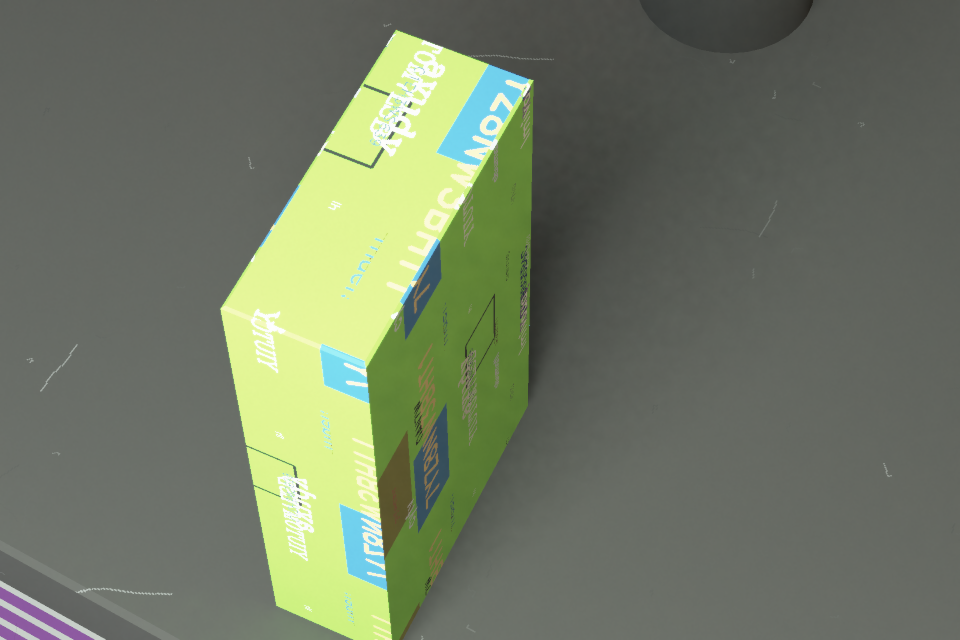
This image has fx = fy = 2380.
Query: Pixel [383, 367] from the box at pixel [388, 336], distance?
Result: About 0.4 inches, straight-line.
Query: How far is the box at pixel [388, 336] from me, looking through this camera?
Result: It's roughly 21.2 inches from the lens.
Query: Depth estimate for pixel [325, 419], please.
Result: 22.1 inches or so.
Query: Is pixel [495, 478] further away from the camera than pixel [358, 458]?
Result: yes
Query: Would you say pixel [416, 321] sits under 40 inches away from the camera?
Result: yes
